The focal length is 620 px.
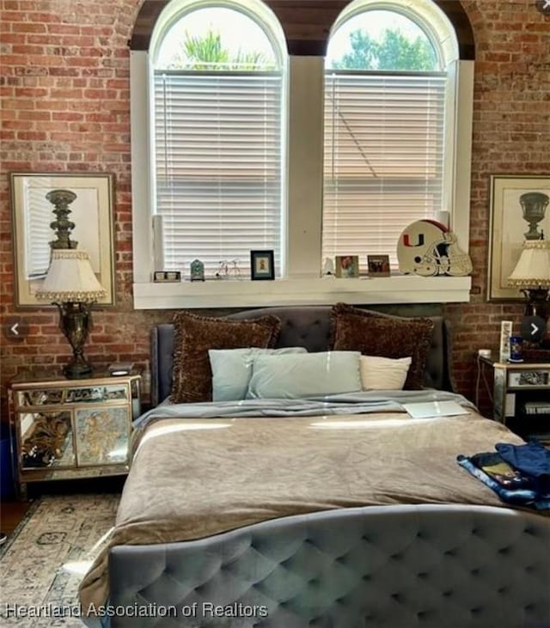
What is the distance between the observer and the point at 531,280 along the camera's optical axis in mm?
4180

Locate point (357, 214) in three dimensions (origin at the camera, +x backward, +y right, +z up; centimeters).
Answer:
(-447, 60, 72)

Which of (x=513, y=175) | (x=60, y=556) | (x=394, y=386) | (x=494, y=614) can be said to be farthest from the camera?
(x=513, y=175)

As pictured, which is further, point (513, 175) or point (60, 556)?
point (513, 175)

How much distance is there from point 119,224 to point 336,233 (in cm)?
152

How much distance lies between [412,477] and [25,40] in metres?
3.55

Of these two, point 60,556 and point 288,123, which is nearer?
point 60,556

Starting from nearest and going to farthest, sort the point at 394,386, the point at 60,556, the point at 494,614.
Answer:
1. the point at 494,614
2. the point at 60,556
3. the point at 394,386

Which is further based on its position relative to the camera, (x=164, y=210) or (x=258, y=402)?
(x=164, y=210)

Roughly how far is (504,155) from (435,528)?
10.1 feet

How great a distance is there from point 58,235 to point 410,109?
2.63 meters

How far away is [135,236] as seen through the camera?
4.12 metres

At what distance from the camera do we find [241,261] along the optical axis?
14.4 feet

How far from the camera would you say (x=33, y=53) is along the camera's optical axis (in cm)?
396

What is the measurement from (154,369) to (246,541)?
2.10 meters

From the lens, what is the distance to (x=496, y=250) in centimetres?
446

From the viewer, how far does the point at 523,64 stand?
14.2 ft

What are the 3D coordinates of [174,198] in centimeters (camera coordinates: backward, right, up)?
(-430, -71, 81)

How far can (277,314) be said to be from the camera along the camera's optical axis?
4125mm

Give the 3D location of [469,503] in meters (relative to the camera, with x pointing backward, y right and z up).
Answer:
(-2.33, 0.74, -0.72)

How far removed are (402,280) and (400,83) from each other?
1.42m

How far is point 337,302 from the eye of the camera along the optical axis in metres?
4.26

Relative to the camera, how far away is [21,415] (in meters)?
3.74
